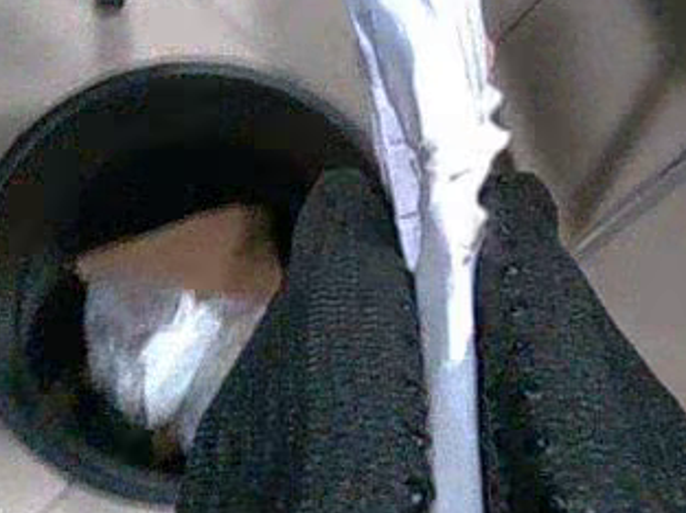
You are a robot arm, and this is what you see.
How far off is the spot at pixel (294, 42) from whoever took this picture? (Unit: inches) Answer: 29.9 inches
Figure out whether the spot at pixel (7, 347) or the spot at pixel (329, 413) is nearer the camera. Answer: the spot at pixel (329, 413)
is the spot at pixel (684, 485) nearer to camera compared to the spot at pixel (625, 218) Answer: yes
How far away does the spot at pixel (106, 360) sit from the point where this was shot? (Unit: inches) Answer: 23.6 inches
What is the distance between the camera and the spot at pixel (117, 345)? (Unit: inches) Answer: 23.6 inches
